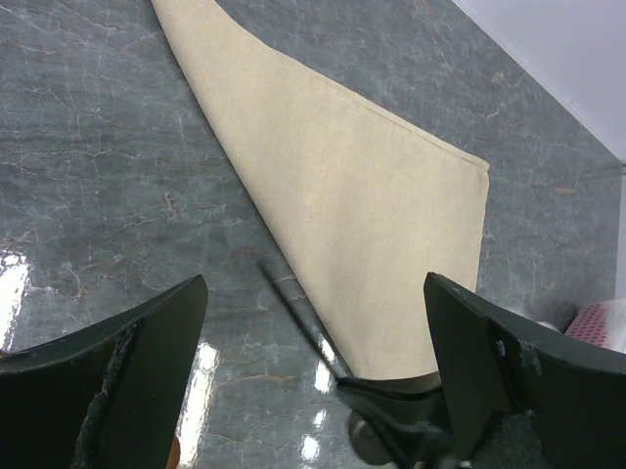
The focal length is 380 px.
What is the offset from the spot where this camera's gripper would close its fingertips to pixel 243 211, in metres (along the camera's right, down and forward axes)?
(-0.066, -0.040, 0.197)

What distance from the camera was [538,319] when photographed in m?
0.622

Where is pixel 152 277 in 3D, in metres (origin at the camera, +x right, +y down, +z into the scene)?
(-0.131, 0.033, 0.301)

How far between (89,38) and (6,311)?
203 millimetres

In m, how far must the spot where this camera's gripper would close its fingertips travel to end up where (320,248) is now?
0.238

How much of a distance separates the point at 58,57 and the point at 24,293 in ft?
0.553

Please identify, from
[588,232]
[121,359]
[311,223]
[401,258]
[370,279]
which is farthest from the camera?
[588,232]

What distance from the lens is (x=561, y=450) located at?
68 millimetres

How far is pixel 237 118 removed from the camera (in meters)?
0.341

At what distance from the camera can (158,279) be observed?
0.304m

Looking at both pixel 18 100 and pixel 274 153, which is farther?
pixel 274 153

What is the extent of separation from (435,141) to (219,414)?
1.314 ft

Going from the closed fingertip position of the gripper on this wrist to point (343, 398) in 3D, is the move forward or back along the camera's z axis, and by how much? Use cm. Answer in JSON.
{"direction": "forward", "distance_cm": 15.5}

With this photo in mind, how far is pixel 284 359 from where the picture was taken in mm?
362

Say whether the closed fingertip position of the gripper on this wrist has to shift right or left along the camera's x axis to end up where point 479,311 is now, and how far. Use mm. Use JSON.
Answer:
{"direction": "right", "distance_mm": 44}

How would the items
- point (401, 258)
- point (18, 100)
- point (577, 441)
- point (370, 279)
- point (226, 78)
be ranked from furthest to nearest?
point (401, 258) > point (370, 279) > point (226, 78) > point (18, 100) > point (577, 441)

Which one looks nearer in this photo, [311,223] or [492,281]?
[311,223]

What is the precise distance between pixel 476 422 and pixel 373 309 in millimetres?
325

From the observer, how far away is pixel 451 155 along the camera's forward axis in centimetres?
51.0

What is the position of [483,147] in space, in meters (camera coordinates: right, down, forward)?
(0.240, -0.129, 0.555)

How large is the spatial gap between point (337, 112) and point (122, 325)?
35.6 cm

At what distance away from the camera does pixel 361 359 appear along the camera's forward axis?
0.411 meters

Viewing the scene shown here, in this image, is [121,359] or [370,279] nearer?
[121,359]

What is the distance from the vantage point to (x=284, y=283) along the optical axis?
36.6 cm

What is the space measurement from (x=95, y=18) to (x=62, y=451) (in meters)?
0.322

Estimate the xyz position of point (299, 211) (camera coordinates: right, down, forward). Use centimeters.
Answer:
(-1.8, -2.4, 37.5)

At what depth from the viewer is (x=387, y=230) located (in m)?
0.441
